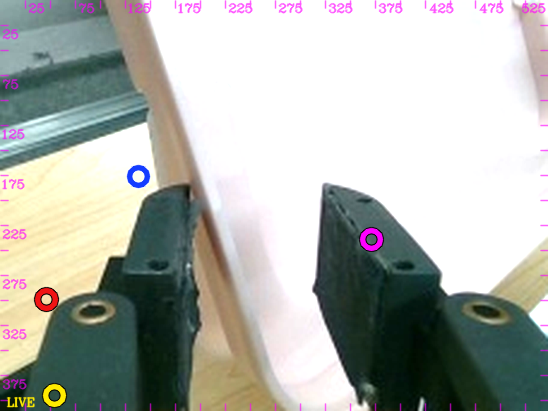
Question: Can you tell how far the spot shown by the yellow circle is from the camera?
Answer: That's 53 millimeters.

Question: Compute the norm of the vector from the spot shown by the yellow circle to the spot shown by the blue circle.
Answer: Just about 297 millimeters.

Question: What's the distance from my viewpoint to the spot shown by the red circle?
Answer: 260 millimeters or so.

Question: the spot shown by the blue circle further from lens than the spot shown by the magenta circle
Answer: Yes

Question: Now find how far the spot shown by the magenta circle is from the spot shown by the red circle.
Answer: Close to 225 millimeters.

